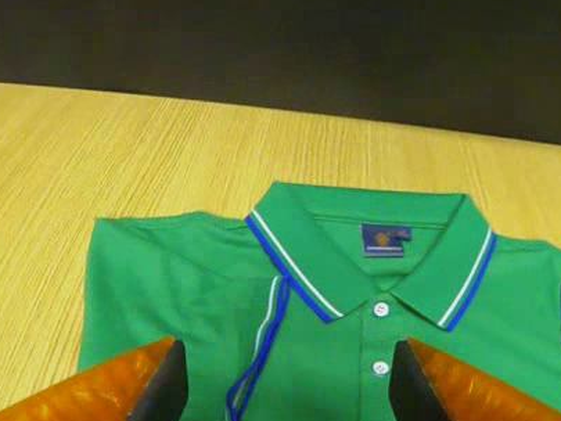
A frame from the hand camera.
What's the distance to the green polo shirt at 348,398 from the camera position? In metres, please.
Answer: 0.21 metres
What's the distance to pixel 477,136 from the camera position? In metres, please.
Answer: 0.37 metres
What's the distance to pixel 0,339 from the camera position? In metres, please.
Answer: 0.20 metres
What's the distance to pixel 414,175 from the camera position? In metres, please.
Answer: 0.33 metres
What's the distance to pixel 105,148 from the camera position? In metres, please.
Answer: 0.32 metres
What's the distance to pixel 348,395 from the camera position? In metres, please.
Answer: 0.21 metres
